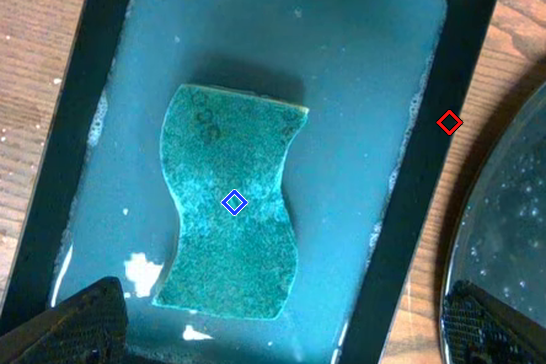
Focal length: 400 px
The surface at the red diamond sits 16.5 cm from the gripper's fingertips.
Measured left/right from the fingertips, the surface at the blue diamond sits 2.5 cm left.
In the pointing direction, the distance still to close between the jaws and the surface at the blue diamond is 9.9 cm.
